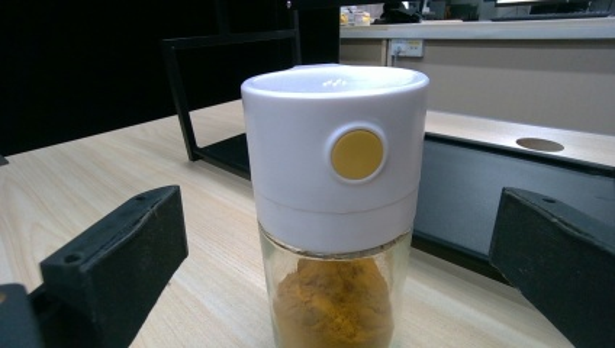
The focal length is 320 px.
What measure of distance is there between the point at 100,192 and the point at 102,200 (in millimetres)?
23

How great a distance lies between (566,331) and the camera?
0.231 ft

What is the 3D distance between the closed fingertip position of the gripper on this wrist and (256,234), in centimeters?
16.0

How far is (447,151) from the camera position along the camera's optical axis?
0.389 meters

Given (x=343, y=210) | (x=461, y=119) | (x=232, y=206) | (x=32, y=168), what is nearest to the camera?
(x=343, y=210)

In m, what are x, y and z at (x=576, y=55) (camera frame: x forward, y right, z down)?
(1.231, 1.060, -0.464)

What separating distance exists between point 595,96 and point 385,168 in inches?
64.15

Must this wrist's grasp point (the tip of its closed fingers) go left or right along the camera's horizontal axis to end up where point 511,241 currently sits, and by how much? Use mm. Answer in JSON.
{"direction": "right", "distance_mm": 46}

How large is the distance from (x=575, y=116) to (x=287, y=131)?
1668 mm

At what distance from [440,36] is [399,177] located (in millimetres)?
1691

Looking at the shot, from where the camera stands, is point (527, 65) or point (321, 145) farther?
point (527, 65)

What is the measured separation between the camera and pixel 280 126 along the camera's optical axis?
87mm

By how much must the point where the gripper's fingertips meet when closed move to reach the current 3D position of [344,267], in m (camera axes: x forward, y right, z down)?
(-0.009, 0.003, 0.024)

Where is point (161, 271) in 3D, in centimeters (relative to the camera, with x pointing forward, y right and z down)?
(8.0, -3.7, 2.5)

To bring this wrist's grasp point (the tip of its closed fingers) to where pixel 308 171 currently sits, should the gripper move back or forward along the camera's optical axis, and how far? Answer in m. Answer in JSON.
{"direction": "back", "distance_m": 0.022}

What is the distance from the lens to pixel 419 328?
171mm

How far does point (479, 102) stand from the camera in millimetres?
1526

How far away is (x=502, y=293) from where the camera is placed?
19.0 cm

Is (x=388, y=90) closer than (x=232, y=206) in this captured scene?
Yes

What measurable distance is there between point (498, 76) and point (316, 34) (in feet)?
2.995

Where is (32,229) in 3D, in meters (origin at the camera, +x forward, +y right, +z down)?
(0.279, -0.244, 0.050)

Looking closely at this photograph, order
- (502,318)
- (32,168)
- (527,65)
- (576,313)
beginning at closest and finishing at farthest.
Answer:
(576,313)
(502,318)
(32,168)
(527,65)

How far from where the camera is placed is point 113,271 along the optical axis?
6.2cm

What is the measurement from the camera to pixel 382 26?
5.545 feet

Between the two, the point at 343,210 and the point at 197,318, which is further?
the point at 197,318

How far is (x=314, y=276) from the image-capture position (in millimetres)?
106

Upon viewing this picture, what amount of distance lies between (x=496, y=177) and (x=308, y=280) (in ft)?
0.959
